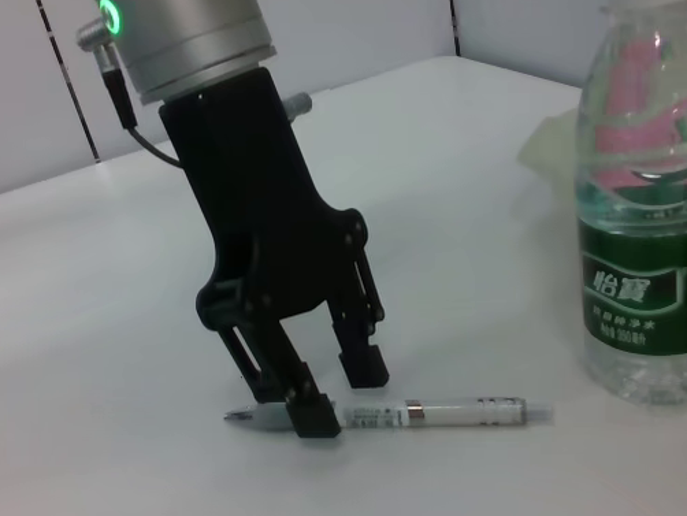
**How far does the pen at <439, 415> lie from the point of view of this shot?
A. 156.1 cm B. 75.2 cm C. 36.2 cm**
C.

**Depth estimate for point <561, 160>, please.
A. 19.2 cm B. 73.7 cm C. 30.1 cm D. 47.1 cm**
D.

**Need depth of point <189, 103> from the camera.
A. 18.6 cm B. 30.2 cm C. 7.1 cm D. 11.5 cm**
B.

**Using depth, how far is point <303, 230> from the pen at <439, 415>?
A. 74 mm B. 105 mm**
B.

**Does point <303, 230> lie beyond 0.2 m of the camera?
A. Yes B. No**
A.

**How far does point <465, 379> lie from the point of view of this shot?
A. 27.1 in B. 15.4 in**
B.

